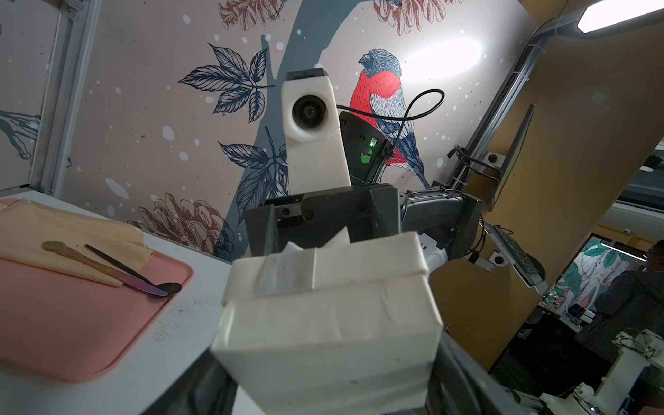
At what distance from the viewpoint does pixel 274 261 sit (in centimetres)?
8.8

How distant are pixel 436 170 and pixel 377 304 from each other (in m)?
0.747

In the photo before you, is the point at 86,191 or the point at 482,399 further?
the point at 86,191

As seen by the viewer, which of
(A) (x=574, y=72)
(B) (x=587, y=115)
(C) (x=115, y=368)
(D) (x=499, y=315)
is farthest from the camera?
(D) (x=499, y=315)

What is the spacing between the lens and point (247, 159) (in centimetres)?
64.3

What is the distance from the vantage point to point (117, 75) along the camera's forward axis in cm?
55.5

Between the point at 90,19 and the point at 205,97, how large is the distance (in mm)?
264

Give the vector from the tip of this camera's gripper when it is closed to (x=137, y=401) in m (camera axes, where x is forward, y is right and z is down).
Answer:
(0.212, -0.255, 0.196)

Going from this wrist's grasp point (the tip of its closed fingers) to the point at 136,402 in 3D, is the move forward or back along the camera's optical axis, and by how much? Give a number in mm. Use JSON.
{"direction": "forward", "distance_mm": 212}

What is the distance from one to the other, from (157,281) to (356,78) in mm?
637

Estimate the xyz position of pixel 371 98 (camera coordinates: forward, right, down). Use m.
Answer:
(0.636, 0.113, -0.268)

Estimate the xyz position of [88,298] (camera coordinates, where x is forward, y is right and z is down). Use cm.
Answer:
(38.7, -40.3, 14.9)

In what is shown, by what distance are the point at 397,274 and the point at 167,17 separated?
73.7cm

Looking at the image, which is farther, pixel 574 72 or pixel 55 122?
pixel 574 72

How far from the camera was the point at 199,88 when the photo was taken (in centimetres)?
57.9

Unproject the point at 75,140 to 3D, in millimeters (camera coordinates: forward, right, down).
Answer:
(585, -642, -147)

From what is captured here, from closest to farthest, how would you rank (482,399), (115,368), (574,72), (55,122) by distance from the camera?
(482,399)
(115,368)
(55,122)
(574,72)

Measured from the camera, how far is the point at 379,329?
0.067 metres

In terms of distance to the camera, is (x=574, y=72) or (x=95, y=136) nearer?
(x=95, y=136)

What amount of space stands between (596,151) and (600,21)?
547mm

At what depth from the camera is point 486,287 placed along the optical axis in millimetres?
972

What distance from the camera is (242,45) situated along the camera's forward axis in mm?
563

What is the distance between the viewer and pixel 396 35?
0.600m

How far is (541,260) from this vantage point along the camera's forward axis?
3.160 feet

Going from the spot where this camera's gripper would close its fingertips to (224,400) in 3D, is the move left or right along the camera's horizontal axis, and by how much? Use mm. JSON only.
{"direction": "left", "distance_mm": 37}

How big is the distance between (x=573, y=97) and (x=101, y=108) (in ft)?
4.562

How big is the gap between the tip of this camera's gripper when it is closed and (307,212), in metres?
0.088
